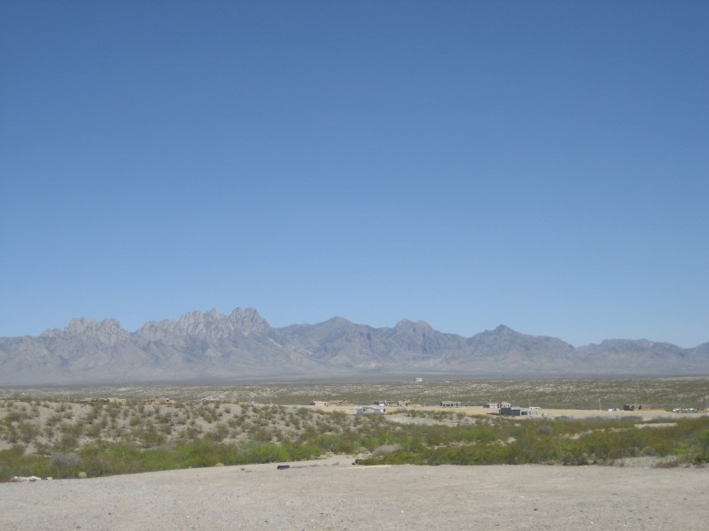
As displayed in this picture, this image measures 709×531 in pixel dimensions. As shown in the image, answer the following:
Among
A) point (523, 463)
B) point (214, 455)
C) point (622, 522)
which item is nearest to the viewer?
point (622, 522)

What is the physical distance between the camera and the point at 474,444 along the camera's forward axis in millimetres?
31516

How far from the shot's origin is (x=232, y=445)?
31578 millimetres

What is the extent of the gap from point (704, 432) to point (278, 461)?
1519 cm

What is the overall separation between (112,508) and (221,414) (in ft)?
86.7

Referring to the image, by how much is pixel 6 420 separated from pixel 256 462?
13.7 meters

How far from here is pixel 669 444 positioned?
24.1m

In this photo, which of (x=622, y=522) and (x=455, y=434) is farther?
(x=455, y=434)

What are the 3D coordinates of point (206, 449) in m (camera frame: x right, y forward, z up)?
(-5.82, 29.20, -7.21)

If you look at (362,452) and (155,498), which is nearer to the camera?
(155,498)

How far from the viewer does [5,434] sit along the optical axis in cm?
3170

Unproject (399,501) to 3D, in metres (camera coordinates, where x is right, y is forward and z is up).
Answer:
(0.96, 16.02, -5.08)

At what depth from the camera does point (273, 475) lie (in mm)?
22562

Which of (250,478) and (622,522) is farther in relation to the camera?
(250,478)

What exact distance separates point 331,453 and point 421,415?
75.9 feet

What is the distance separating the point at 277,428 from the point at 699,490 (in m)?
27.2

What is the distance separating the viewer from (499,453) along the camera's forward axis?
24.9m

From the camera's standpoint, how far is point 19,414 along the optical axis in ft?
117

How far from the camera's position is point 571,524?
12523 millimetres

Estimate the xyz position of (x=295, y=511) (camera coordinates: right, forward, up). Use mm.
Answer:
(-1190, 15039, -4983)

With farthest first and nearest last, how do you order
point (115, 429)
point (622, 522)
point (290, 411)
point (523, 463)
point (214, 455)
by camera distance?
point (290, 411) → point (115, 429) → point (214, 455) → point (523, 463) → point (622, 522)

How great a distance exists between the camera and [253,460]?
93.2 feet

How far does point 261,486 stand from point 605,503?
9001mm
